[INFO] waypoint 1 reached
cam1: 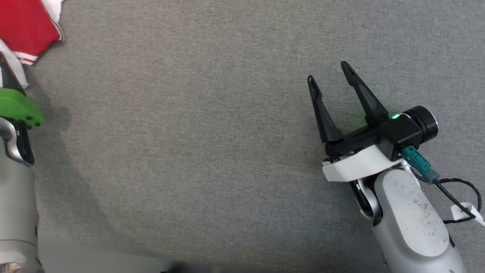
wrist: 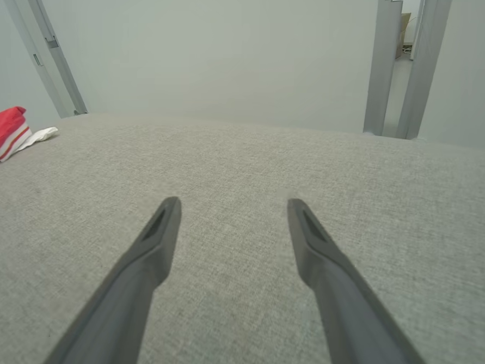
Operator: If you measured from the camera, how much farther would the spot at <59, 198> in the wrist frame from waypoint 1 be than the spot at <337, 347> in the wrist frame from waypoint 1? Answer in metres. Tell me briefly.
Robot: Approximately 0.15 meters.
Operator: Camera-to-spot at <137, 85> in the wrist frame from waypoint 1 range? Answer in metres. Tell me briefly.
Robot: Estimated at 0.75 meters.
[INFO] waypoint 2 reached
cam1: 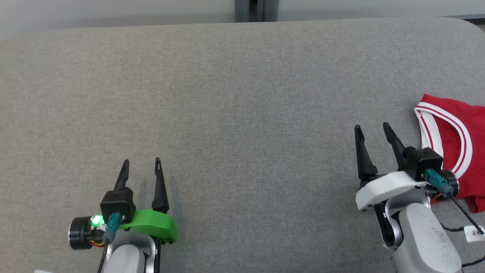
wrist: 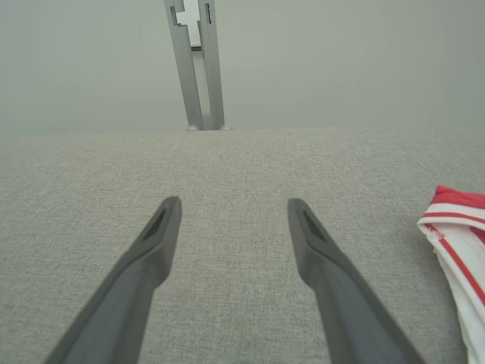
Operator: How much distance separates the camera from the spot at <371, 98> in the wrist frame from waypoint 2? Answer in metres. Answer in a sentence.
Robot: I'd say 0.61 meters.
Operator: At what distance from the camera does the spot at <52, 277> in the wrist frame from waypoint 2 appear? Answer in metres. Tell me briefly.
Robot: Roughly 0.18 meters.
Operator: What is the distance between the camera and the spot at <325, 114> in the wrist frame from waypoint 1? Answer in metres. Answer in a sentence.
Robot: Its depth is about 0.56 meters.
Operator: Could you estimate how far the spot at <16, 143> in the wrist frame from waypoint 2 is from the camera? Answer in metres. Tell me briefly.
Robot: Approximately 0.38 meters.
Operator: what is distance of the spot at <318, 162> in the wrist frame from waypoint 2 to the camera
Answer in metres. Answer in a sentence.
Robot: It's about 0.29 meters away.
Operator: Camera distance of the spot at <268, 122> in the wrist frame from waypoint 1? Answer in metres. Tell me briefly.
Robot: Approximately 0.63 meters.
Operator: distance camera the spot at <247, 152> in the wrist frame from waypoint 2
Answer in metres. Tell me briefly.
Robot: About 0.31 meters.
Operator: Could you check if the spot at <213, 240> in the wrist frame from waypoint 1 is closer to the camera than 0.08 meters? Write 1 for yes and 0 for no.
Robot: 0
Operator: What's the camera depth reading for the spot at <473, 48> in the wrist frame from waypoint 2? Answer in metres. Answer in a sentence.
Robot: It's about 0.55 meters away.
